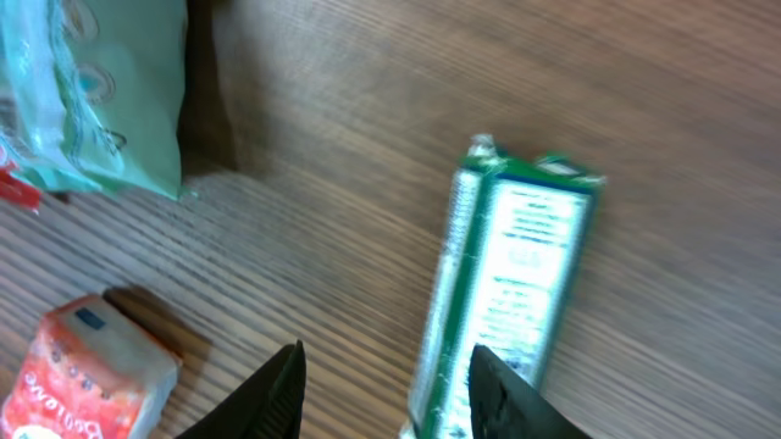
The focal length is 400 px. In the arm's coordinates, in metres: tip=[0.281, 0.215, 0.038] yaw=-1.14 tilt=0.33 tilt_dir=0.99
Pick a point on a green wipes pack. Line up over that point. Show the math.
Green wipes pack: pixel (521, 203)
Where the gripper would land: (412, 293)
Error right in the image ≈ 0.032 m
Error up in the image ≈ 0.038 m
Image right, in the arm's axes = (cos(yaw), sin(yaw)) = (cos(-1.14), sin(-1.14)) = (0.418, -0.909)
Image up, in the arm's axes = (-sin(yaw), cos(yaw)) = (0.909, 0.418)
Move = error right × image right + error up × image up = 0.032 × (0.418, -0.909) + 0.038 × (0.909, 0.418) = (0.048, -0.013) m
Goal = tip + move = (0.281, 0.215) + (0.048, -0.013) = (0.329, 0.202) m
Distance to move = √(0.048² + (-0.013)²) = 0.050 m
Lined up before the move (within 0.02 m)? 0.050 ≥ 0.02, so no
